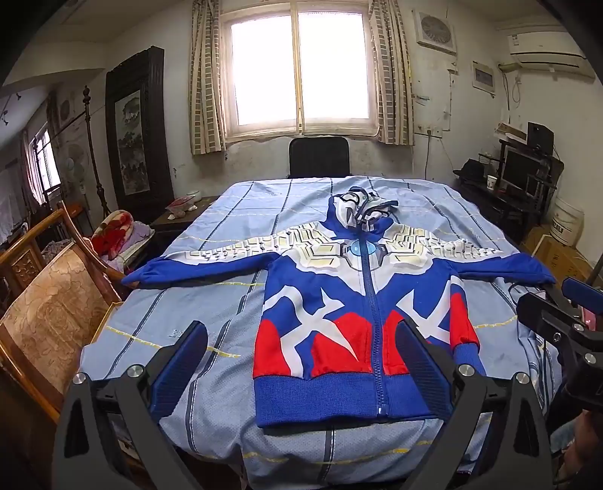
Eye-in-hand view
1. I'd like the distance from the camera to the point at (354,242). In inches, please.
Seen from the camera, the point at (354,242) lies at a depth of 18.4 inches.
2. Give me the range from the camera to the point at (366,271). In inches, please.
The point at (366,271) lies at roughly 15.7 inches from the camera.
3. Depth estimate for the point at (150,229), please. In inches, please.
Along the camera's viewing axis, the point at (150,229) is 56.3 inches out.
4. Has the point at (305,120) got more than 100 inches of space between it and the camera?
no
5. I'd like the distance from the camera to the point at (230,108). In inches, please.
From where the picture was taken, the point at (230,108) is about 57.5 inches away.
